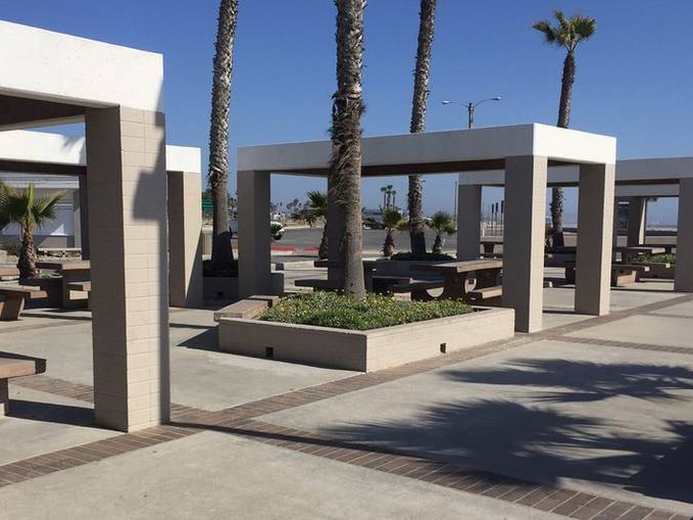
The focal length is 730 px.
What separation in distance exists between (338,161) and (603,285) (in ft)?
21.8

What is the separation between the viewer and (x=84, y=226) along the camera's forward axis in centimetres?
1890

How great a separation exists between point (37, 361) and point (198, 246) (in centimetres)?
957

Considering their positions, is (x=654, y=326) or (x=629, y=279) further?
(x=629, y=279)

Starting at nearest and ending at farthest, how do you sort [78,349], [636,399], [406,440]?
[406,440] < [636,399] < [78,349]

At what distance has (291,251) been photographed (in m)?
42.9

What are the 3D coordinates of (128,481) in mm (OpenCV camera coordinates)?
(-1547, 1569, 5158)

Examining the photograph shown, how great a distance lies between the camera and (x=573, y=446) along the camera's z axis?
20.1 ft

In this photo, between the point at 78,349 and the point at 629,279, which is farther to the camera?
the point at 629,279

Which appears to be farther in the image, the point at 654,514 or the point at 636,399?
the point at 636,399

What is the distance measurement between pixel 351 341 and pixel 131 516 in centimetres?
486

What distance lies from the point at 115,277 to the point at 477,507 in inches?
139

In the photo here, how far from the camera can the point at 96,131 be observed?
6.33 m

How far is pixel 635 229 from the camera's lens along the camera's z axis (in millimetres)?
32694

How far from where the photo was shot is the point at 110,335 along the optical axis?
643 centimetres

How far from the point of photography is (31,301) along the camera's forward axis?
16.1 metres

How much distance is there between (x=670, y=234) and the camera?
174 feet

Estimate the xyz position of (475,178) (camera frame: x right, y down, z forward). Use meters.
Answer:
(4.12, -2.62, 23.59)

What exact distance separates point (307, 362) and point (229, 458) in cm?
393

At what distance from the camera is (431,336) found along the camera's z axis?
400 inches

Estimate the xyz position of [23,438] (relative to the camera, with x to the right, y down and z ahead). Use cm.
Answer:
(-272, 151, 613)

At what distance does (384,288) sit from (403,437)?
30.5ft

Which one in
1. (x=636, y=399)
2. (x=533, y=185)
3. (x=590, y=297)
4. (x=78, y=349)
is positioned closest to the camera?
(x=636, y=399)
